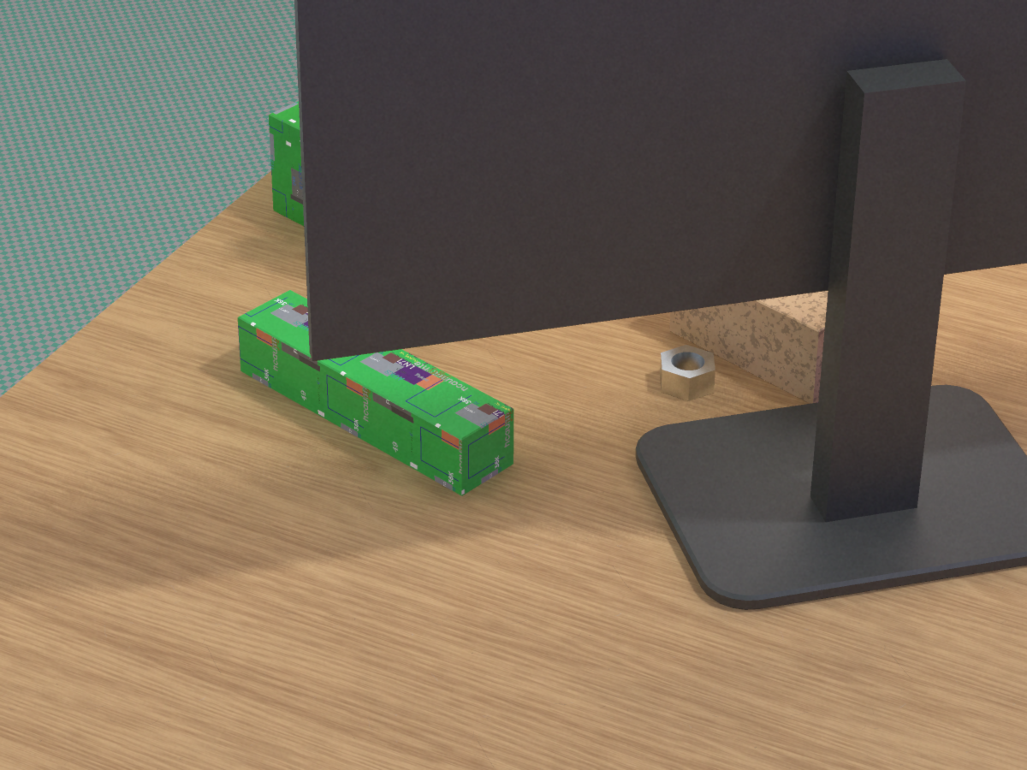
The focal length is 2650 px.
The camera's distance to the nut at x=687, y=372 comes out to 1.60 m.
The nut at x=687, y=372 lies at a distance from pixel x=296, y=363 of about 0.23 m.
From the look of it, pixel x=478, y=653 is 1.40 m from the camera.
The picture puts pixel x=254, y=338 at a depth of 1.60 m.
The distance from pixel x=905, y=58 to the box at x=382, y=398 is 0.37 m.
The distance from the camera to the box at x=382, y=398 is 1.53 m.
